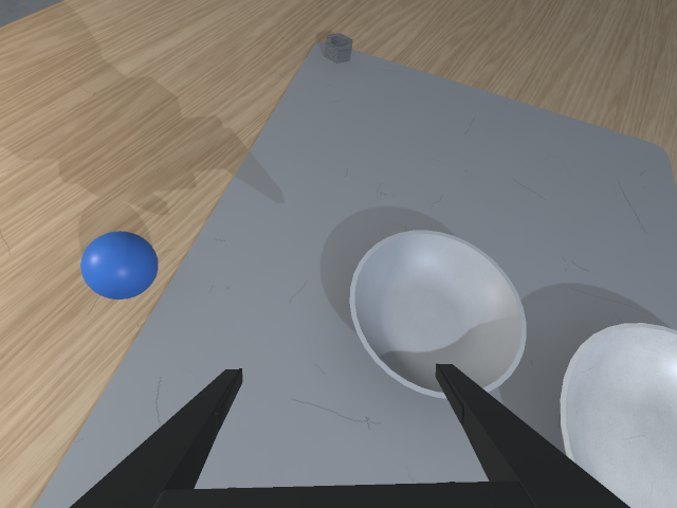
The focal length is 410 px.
The vector from the ball located at (119,265) to the nut located at (340,51) has a length of 28.6 centimetres.
The photo places the bowl located at (437,311) at a depth of 26.5 centimetres.
From the look of it, the ball located at (119,265) is 21.8 centimetres from the camera.
The distance from the camera to pixel (13,155) is 29.0 centimetres.
Checking pixel (224,148) against the nut located at (340,51), the farther from the camera turns out to be the nut located at (340,51).
The direct distance between the bowl located at (437,311) and pixel (304,405) works out to 10.4 centimetres.
Looking at pixel (325,109) and pixel (304,405), the one further back is pixel (325,109).
Looking at pixel (547,316) and pixel (387,162), the camera sits closer to pixel (547,316).
